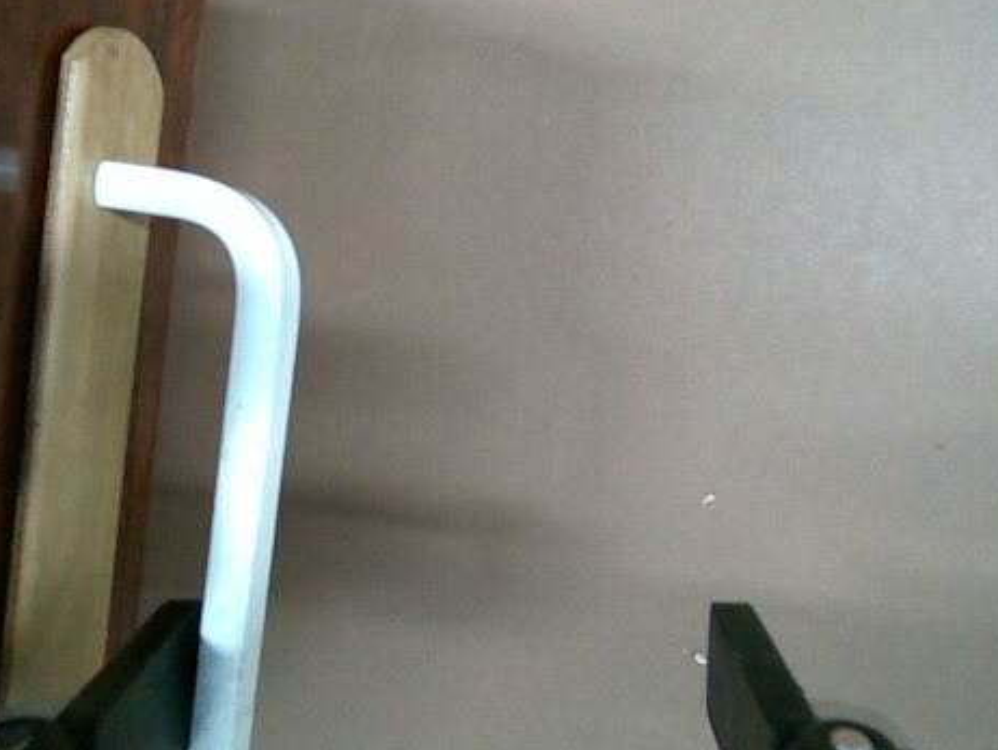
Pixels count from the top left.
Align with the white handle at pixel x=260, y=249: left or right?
Left.
